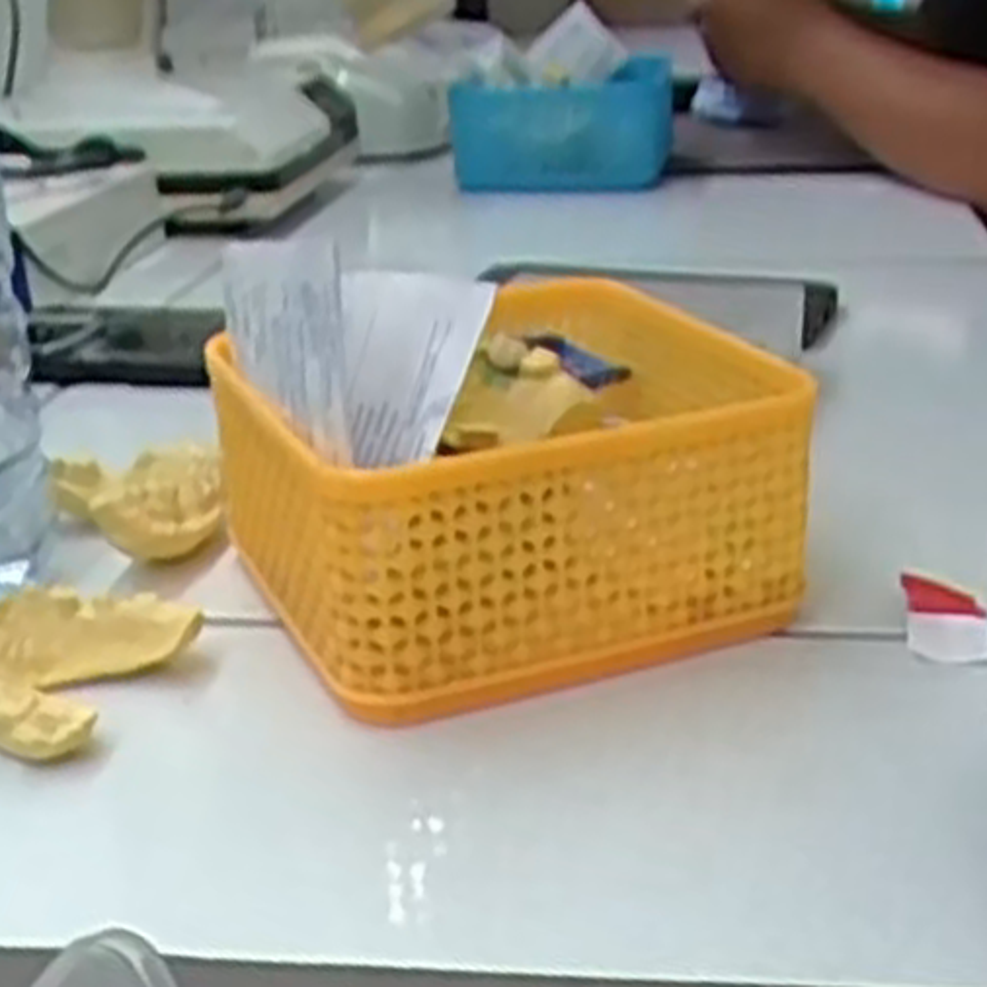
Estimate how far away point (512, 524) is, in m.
0.38
